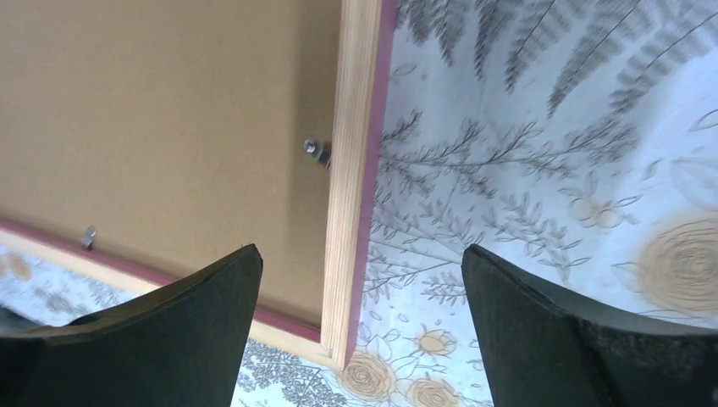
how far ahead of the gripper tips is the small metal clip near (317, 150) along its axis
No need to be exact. Approx. 2 inches
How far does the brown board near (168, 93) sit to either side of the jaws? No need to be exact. Left: 4 inches
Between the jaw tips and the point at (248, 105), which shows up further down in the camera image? The jaw tips
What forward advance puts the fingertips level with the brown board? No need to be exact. Approx. 3 inches
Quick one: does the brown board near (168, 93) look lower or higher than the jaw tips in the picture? Higher
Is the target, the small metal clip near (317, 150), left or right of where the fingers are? Left
